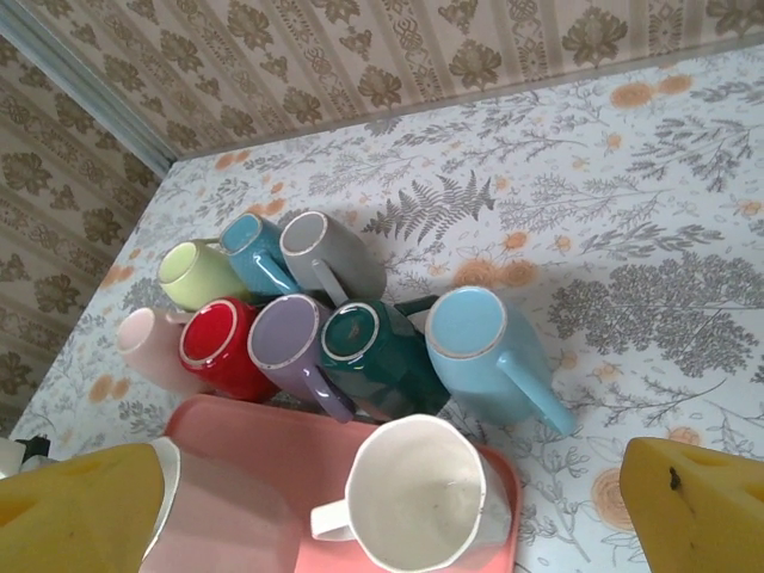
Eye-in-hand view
Input: If an object sitting exactly at the photo's centre swapped places with the cream mug @ x=195, y=275, which way would that object move, right or left?
(A) left
(B) right
Output: A
Input: In a left-right flipped copy of this picture, which side would the cream mug @ x=195, y=275 be on relative to the light blue mug @ x=484, y=346, right or left?
(A) right
(B) left
Output: A
Input: Which of the cream mug @ x=195, y=275 or the white mug @ x=423, y=506 could the wrist camera touch with a longer straight move?
(A) the white mug
(B) the cream mug
Output: B
Input: If the camera were focused on the cream mug @ x=195, y=275, would switching to the white mug @ x=423, y=506 mean focusing nearer?
(A) no
(B) yes
Output: B
